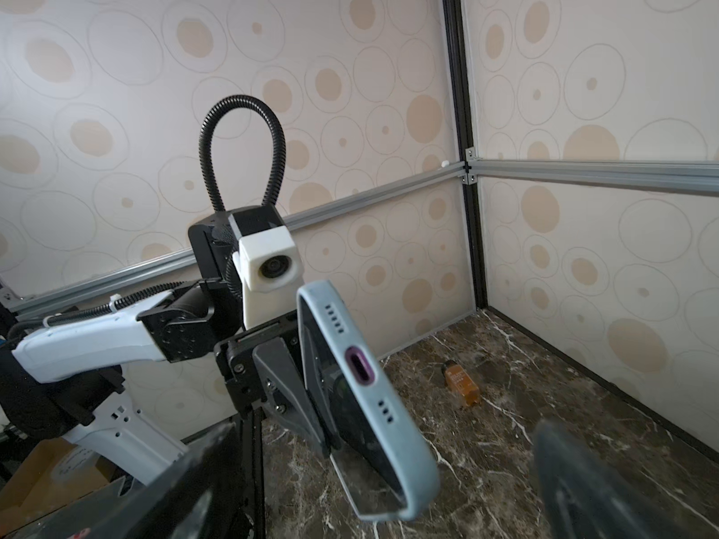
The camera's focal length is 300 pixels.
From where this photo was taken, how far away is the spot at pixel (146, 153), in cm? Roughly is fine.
62 cm
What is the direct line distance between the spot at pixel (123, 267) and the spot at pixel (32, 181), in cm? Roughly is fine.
19 cm
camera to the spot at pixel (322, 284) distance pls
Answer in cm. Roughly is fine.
10 cm
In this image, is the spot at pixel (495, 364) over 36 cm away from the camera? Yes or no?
yes
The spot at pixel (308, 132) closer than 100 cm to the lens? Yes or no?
yes
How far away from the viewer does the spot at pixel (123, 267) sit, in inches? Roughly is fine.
26 in
